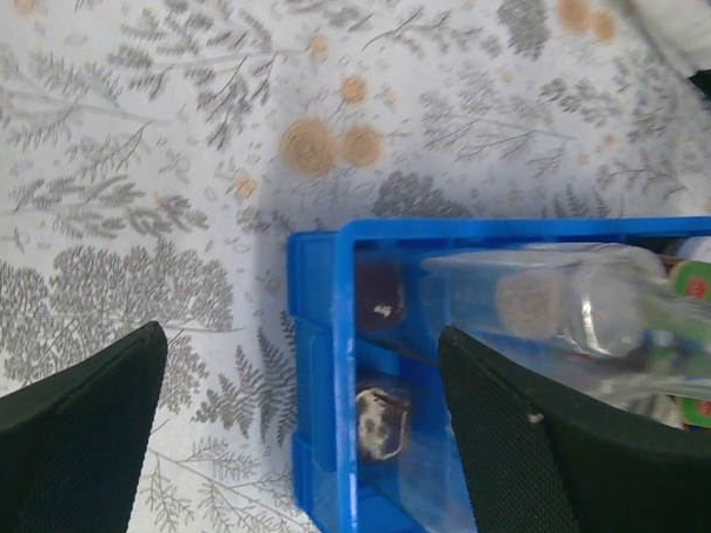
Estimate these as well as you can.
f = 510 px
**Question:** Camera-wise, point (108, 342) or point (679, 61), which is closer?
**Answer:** Point (108, 342)

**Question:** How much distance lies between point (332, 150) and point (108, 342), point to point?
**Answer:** 19.0 cm

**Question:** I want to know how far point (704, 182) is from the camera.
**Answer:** 56.3 cm

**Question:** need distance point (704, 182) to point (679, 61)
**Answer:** 13.3 cm

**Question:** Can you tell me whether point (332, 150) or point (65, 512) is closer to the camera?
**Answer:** Point (65, 512)

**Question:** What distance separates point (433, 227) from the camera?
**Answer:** 28.4 cm

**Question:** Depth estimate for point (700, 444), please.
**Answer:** 6.8 cm

